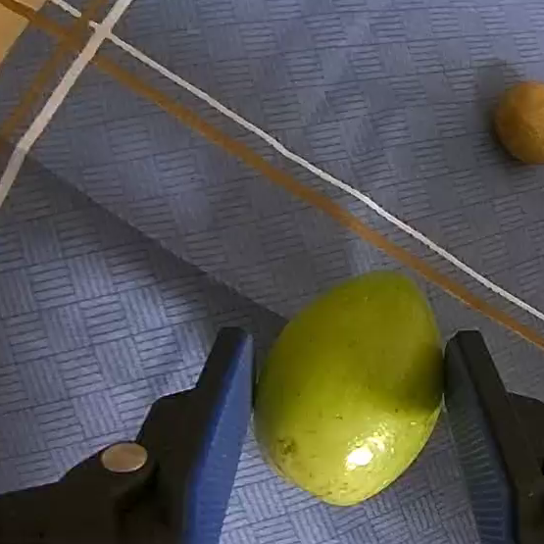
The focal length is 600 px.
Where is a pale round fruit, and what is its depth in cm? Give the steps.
Position in the image: (530, 121)
Opposite edges: (532, 81), (532, 164)
Apparent span = 164 − 81 = 83 px
Actual span ≈ 2.6 cm
Distance from the camera = focal length × actual span ÷ apparent span = 600 × 2.6 ÷ 83 = 18.8 cm
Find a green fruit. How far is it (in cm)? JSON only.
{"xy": [351, 377], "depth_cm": 10.9}
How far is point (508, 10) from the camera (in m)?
0.21
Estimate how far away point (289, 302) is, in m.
0.16
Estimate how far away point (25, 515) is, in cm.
6.6
